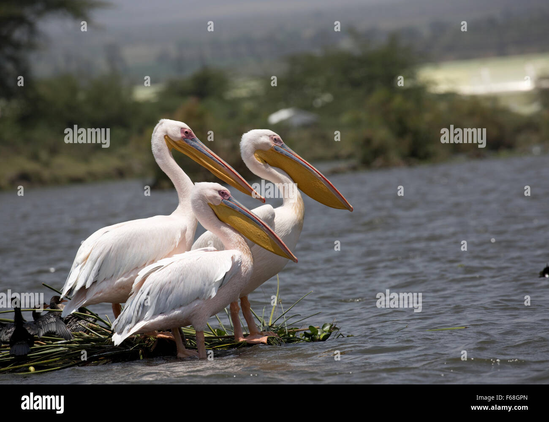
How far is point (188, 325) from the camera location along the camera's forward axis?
5.06 metres

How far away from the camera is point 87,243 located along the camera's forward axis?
5453mm

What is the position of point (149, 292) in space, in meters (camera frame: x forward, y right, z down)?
(4.89, -0.87, 0.57)

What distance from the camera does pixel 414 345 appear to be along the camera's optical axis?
547 centimetres

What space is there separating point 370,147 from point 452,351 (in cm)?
2493

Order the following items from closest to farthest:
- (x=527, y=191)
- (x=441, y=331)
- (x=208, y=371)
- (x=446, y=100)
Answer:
(x=208, y=371)
(x=441, y=331)
(x=527, y=191)
(x=446, y=100)

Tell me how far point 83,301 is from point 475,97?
32.9 meters

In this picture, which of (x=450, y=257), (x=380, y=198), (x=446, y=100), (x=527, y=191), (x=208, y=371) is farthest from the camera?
(x=446, y=100)

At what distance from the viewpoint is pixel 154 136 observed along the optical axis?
6016 millimetres

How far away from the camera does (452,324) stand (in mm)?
6094

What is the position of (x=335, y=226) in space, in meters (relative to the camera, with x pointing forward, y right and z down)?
(14.50, 1.27, 0.32)

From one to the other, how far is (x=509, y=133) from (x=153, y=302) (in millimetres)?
33518

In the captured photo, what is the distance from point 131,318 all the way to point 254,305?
2788 mm

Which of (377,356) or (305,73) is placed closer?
(377,356)

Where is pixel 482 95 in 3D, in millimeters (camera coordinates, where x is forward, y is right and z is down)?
(37250, 11054, -6151)

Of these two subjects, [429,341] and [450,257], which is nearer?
[429,341]

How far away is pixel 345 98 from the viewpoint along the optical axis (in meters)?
54.1

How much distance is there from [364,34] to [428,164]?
31819 millimetres

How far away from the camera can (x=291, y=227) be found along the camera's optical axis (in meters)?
5.73

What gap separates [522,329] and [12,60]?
3888 cm

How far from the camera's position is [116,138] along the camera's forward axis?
42.3 metres

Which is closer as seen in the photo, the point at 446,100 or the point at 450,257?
the point at 450,257

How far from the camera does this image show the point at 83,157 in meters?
35.6
